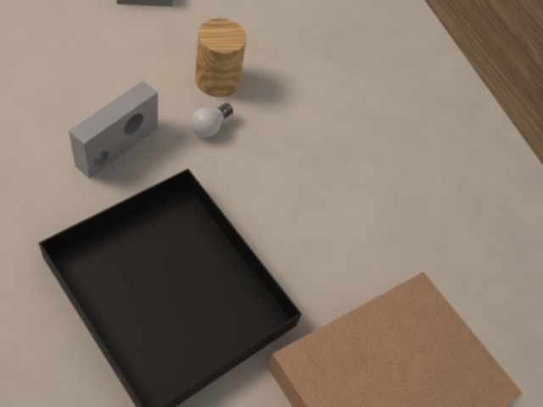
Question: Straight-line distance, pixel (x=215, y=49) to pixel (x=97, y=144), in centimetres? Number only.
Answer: 15.0

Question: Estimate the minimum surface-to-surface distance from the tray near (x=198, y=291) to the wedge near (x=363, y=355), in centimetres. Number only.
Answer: 1.5

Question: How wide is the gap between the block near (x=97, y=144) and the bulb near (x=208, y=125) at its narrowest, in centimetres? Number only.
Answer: 3.3

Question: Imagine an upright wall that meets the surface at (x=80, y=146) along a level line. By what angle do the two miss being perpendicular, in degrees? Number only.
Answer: 89

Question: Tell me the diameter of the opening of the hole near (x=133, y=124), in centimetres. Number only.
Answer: 2.5

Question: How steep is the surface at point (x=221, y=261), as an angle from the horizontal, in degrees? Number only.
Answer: 0

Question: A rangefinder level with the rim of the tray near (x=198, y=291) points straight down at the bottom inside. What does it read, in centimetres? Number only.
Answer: 2.5

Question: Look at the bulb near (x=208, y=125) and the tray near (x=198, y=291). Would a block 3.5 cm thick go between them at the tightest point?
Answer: yes

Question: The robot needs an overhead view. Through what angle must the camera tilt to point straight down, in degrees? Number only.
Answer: 34

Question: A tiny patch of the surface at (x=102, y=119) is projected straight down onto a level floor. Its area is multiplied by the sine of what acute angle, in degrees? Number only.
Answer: 90

